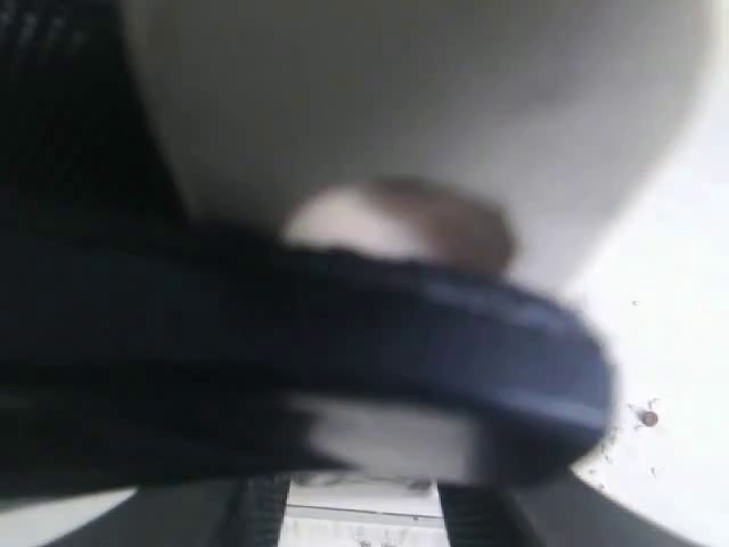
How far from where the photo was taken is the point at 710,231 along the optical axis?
0.35 meters

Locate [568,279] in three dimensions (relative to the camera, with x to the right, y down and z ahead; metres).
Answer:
(0.127, 0.018, 0.348)

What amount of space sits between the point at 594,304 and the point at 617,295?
0.050ft

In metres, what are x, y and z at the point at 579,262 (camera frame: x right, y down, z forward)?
(0.136, 0.007, 0.354)

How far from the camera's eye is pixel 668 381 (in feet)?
1.01

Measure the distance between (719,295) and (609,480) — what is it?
0.420 ft

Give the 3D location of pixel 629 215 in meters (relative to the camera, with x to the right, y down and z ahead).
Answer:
(0.173, -0.023, 0.366)

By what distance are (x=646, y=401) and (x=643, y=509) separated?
0.06m

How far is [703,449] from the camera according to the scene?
0.29m

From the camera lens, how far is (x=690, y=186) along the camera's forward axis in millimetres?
370

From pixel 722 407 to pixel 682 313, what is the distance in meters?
0.06

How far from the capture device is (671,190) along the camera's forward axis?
37.1cm

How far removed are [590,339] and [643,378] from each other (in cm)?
3.3

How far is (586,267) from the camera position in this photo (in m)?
0.35

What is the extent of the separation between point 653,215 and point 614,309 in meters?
0.07

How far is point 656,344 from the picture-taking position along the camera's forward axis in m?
0.32

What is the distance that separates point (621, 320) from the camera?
1.081 ft

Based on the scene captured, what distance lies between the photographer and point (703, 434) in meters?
0.29
